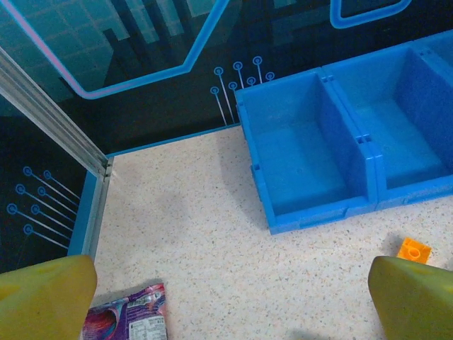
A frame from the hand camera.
is the orange-yellow lego at <413, 251> on the right or left of the robot hand in this shot?
1. left
2. right

2. right

Is the orange-yellow lego at <413, 251> to the right of the small packet or to the left of it, in the image?
1. right
2. left

1. right

To drag the orange-yellow lego at <413, 251> across to the small packet, does it go up or down in the image?
1. up
2. down

2. down

